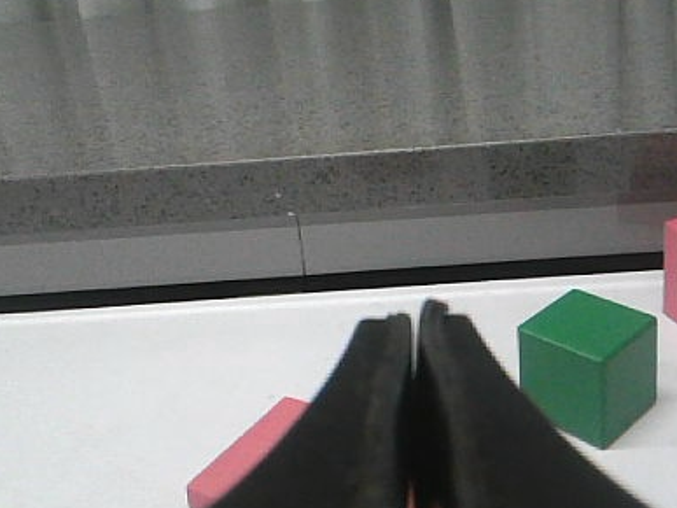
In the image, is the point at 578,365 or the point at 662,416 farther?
the point at 662,416

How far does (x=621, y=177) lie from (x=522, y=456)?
47.4cm

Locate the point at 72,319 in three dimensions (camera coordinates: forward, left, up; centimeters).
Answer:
(59.1, 17.4, -4.2)

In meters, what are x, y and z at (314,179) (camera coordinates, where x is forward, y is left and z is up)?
(0.543, 0.016, 0.047)

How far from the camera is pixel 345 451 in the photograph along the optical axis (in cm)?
8.5

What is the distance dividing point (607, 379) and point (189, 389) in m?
0.233

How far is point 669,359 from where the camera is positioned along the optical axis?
1.520ft

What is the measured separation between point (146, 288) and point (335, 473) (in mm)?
541

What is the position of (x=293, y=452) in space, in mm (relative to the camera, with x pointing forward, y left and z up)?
(85, 4, -19)

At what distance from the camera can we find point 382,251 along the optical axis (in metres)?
0.576

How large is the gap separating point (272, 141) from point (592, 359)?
0.901 ft

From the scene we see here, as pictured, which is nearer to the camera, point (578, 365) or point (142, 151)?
point (578, 365)

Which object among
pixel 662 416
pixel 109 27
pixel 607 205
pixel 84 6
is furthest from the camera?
pixel 84 6

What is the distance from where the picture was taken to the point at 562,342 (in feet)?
1.321

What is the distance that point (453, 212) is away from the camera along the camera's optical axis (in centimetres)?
55.2

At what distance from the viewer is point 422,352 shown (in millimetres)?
114

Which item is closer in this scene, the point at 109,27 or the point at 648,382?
the point at 648,382

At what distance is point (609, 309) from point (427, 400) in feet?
1.117

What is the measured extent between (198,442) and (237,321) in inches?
4.63

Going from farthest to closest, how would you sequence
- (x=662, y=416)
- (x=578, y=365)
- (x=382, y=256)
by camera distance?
(x=382, y=256), (x=662, y=416), (x=578, y=365)

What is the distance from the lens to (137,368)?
0.528m

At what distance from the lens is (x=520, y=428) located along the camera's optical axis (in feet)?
0.287

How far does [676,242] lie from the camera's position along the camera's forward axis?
474 millimetres
